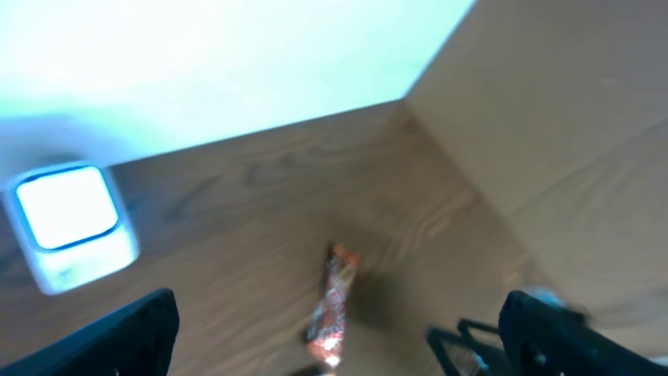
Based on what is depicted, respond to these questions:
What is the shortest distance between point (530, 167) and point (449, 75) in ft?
0.941

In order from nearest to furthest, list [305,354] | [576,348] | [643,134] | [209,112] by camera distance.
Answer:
[576,348] < [305,354] < [209,112] < [643,134]

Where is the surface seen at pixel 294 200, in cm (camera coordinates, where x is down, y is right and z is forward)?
(2.0, -7.3, 59.8)

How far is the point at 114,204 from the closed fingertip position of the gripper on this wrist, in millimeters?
390

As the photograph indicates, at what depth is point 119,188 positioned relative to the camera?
18.47 inches

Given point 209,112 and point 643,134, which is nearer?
point 209,112

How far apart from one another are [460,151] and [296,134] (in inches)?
17.07

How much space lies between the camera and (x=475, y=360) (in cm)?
31.7

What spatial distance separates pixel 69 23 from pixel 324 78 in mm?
395

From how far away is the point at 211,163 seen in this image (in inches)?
22.03

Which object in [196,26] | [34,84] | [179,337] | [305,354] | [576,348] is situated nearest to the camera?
[576,348]

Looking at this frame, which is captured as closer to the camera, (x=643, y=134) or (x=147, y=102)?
(x=147, y=102)

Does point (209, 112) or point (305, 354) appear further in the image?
point (209, 112)

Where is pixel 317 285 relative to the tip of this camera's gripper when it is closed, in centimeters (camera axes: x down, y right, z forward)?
(11.8, -2.8, 43.4)

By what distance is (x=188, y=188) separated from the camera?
0.517 metres

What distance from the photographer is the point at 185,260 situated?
0.460 metres

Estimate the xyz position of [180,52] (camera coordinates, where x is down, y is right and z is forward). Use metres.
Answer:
(-0.158, -0.182, 0.392)

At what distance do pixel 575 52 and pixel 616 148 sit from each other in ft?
0.658

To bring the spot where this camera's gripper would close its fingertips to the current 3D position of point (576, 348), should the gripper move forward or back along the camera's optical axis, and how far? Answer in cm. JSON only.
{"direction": "back", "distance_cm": 3.0}

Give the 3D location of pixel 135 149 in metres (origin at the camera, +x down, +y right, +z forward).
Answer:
(-0.055, -0.287, 0.481)

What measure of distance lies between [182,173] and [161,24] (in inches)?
9.35

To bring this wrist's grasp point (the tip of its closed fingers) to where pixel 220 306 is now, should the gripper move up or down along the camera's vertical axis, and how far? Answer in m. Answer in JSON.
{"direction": "down", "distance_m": 0.124}

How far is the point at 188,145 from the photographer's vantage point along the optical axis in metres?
0.549

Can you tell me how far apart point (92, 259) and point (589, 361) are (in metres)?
0.434

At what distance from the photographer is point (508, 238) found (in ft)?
2.728

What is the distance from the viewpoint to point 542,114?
713 millimetres

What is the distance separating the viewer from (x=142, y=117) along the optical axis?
43.9 cm
